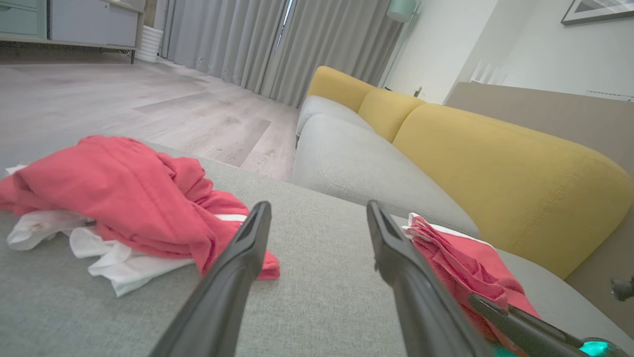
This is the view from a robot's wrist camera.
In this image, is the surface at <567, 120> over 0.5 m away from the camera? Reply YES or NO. YES
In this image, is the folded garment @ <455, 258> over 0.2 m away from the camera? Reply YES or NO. YES
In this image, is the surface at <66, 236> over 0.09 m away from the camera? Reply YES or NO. YES
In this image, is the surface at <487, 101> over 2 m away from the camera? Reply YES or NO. NO
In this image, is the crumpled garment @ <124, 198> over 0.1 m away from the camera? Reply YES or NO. YES
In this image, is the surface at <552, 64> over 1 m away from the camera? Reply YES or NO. YES
